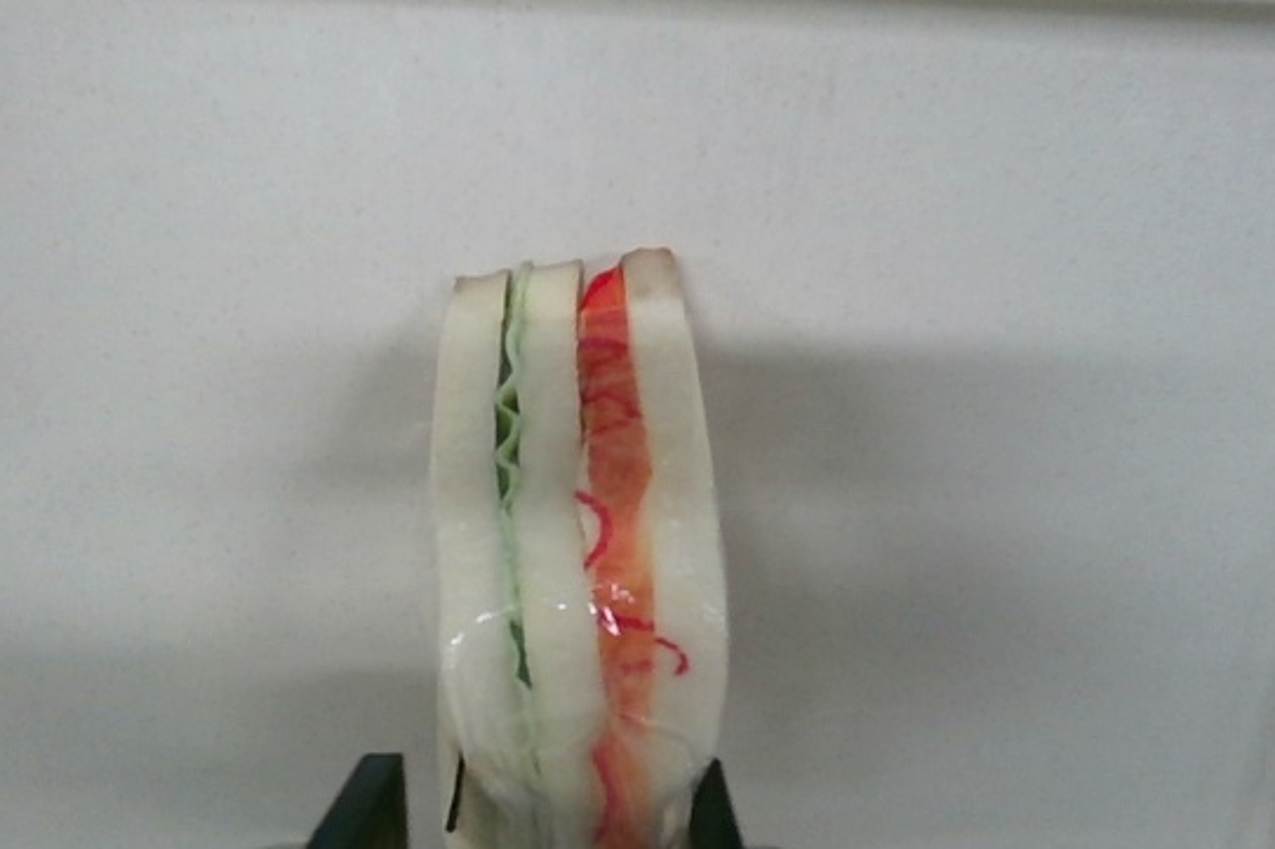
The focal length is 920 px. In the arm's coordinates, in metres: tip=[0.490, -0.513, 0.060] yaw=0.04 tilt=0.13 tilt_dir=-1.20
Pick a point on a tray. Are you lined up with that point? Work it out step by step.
Tray: at (1012, 229)
Going straight down, the gripper lands at: (545, 798)
Offset right in the image ≈ 0.100 m
Offset up in the image ≈ 0.098 m
Image right, in the arm's axes = (cos(yaw), sin(yaw)) = (cos(0.04), sin(0.04)) = (0.999, 0.040)
Image up, in the arm's axes = (-sin(yaw), cos(yaw)) = (-0.040, 0.999)
Move = offset right * image right + offset up * image up = 0.100 * (0.999, 0.040) + 0.098 * (-0.040, 0.999) = (0.096, 0.102) m
New position = tip + move = (0.490, -0.513) + (0.096, 0.102) = (0.586, -0.411) m
Distance to move = sqrt(0.096^2 + 0.102^2) = 0.140 m
Lined up (within 0.02 m)? 0.140 >= 0.02, so no
